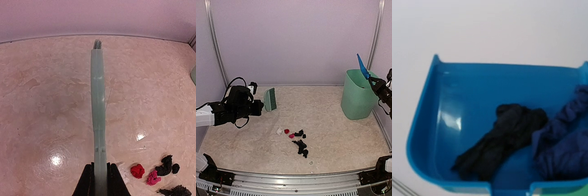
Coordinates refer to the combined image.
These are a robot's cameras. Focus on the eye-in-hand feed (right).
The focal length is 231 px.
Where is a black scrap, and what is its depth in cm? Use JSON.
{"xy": [500, 136], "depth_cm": 14.5}
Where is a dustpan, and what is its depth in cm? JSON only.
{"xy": [455, 112], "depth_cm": 15.7}
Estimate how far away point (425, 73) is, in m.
0.600
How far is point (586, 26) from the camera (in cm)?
43.5
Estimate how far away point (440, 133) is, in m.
0.151
